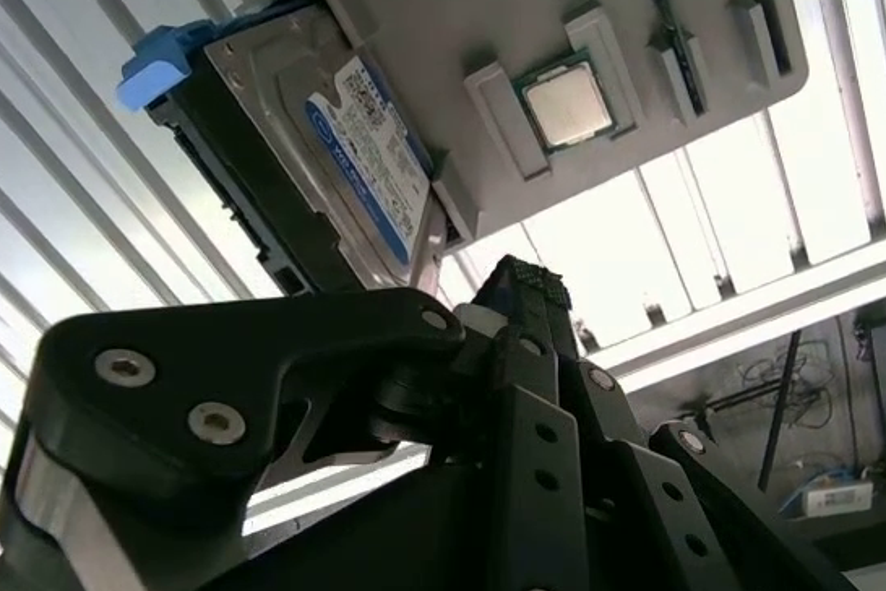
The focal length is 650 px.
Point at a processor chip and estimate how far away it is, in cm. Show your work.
Position in the image: (562, 96)
Endpoints: (552, 71), (581, 140)
Size in the image = √((581 - 552)² + (140 - 71)²) = 75 px
Physical size ≈ 3.2 cm
Distance from the camera = focal length · physical size / size in the image = 650 · 3.2 / 75 = 27.7 cm
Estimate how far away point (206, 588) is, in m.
0.059
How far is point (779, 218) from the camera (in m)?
0.329
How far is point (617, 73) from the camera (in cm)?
27.6
